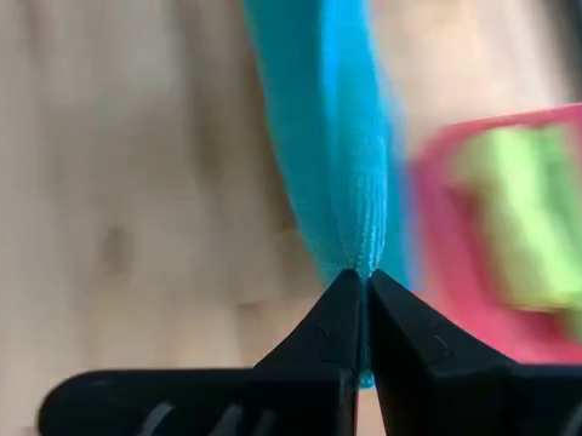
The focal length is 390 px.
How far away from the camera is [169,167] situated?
0.304 m

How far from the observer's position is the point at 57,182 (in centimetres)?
28.7

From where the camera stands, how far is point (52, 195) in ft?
0.935

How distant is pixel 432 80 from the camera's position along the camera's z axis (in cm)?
36.8

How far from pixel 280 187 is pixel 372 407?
0.190 metres

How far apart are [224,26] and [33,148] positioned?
0.571 ft

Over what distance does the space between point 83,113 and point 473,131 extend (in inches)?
13.20

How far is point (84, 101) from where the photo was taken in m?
0.301

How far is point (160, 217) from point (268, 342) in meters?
0.122

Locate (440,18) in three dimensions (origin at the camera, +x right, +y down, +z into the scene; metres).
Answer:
(0.151, -0.201, 0.383)

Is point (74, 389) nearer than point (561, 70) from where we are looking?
Yes

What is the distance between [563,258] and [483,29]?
0.245 m

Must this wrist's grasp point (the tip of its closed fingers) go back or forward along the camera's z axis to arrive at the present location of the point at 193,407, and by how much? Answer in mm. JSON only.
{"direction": "back", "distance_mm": 71}

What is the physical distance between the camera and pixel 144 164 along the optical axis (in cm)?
30.1

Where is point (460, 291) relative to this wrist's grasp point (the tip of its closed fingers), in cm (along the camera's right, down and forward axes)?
(12.9, 4.6, 22.7)

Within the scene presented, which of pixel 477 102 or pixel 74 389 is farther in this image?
pixel 477 102

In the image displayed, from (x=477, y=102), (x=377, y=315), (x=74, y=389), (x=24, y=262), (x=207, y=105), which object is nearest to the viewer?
(x=74, y=389)

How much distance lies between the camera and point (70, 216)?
28.5cm

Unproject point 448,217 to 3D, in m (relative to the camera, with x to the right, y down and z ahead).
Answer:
(0.143, -0.001, 0.346)

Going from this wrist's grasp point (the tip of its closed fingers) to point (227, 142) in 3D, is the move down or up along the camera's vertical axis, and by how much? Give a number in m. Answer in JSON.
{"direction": "up", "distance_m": 0.079}

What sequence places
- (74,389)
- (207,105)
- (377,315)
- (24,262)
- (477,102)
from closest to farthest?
(74,389) → (377,315) → (24,262) → (207,105) → (477,102)

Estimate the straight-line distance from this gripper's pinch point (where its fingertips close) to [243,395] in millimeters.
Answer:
76

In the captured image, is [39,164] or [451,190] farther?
[451,190]

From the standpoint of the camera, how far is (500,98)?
38.2 centimetres

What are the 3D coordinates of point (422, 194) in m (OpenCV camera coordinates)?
(0.118, -0.021, 0.345)

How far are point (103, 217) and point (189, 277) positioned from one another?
7.4 cm

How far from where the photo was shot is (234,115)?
322 millimetres
